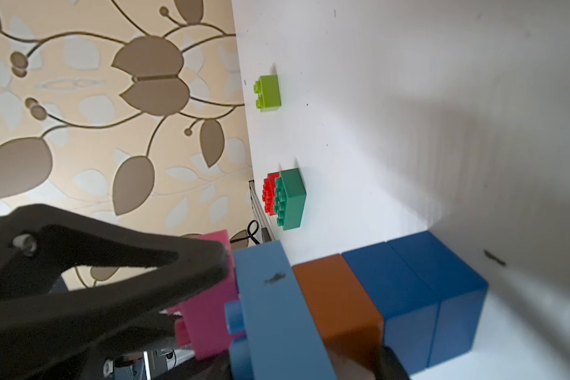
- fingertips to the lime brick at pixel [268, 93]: 27.3 cm
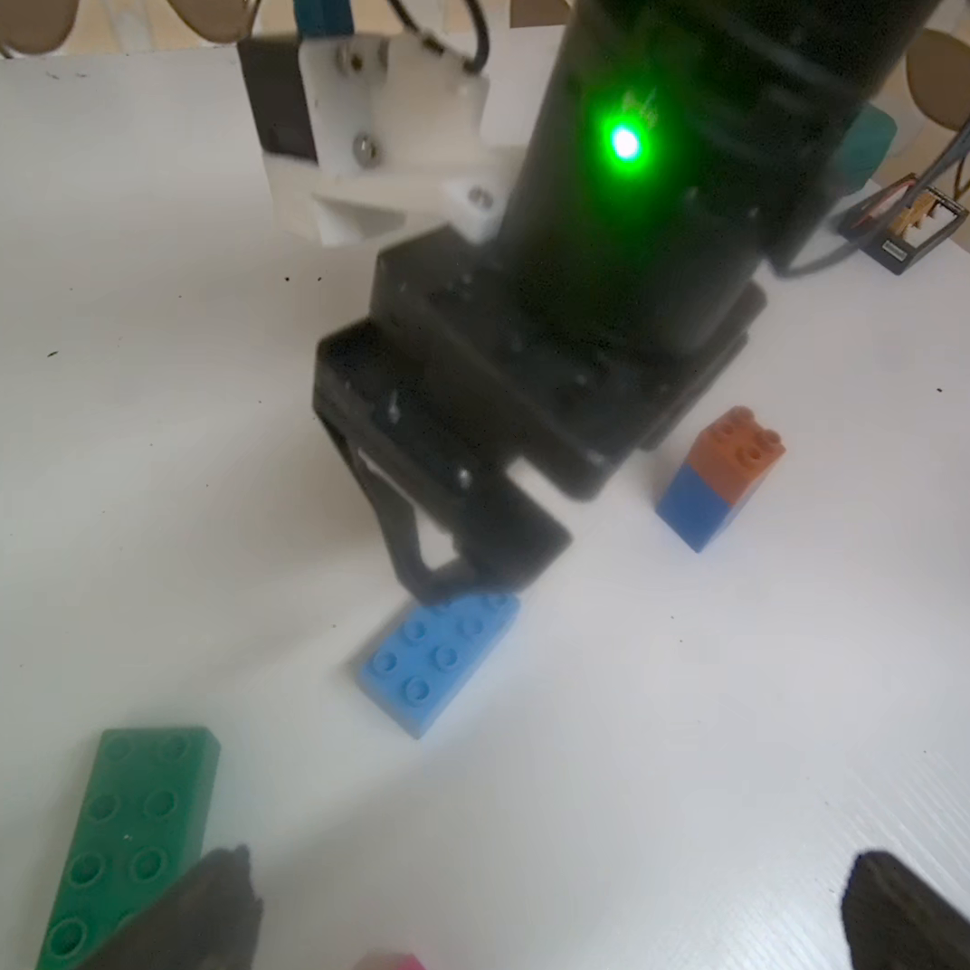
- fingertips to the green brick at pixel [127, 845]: 15.6 cm
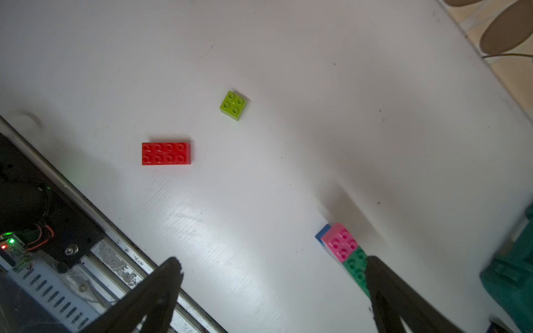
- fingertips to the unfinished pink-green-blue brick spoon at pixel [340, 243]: 19.8 cm
